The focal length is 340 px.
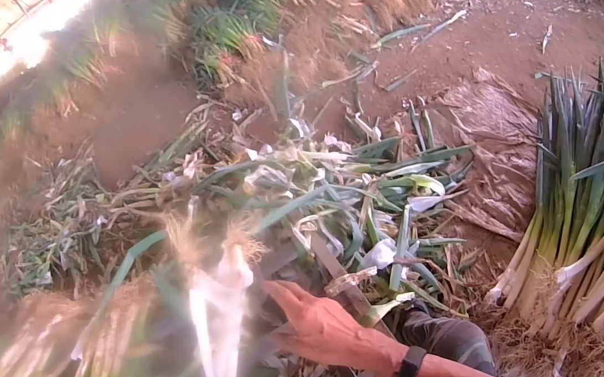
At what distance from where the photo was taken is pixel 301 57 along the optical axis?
1541 millimetres

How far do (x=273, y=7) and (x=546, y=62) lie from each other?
139.2cm

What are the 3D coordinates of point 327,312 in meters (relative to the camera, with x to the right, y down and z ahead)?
(0.036, 0.151, 0.404)

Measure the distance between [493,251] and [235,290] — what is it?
0.76m

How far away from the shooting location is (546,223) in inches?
29.40

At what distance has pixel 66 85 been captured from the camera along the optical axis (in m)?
1.91

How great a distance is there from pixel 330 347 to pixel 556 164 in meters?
0.85

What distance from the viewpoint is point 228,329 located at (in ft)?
1.56

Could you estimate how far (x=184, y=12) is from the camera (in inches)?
79.41

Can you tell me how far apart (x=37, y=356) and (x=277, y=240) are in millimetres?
683

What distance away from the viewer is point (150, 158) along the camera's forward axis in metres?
1.54

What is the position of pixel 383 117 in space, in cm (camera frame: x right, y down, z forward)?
(33.6, -28.1, 134.1)

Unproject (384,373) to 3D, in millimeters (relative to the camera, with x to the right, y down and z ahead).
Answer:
(108, 210, 353)

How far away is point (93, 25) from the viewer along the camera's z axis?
188.6 cm

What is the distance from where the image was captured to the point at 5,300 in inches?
49.69

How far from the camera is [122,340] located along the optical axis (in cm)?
65.0

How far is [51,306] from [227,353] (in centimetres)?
57.8
